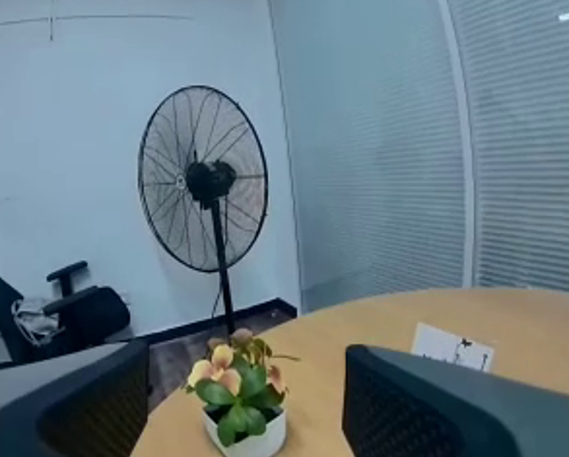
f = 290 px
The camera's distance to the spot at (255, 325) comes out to 1.92 m.
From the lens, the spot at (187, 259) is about 1.24 m away.
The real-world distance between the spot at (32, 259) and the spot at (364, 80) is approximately 1.89 m.
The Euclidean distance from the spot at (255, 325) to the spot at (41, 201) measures 1.50 m.
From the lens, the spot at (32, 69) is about 1.13 m away.
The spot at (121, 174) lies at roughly 1.46 m from the camera.
